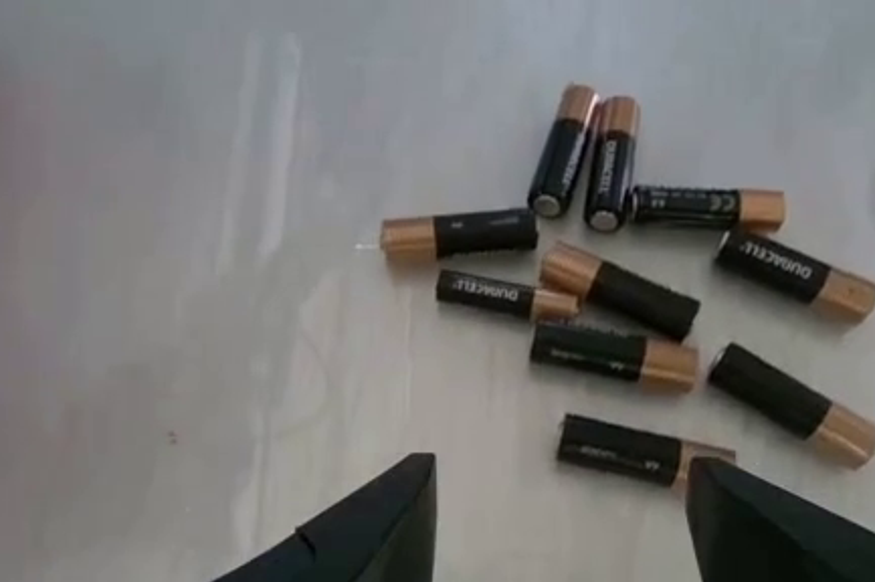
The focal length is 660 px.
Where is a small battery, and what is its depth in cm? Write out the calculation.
Pixel: (837, 433)
Edges: (713, 362), (873, 453)
Apparent size = √((873 - 713)² + (453 - 362)²) = 184 px
True size ≈ 4.9 cm
Distance = focal length × true size / apparent size = 660 × 4.9 / 184 = 17.6 cm
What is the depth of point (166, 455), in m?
0.186
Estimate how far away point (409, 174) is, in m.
0.226
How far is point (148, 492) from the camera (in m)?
0.182
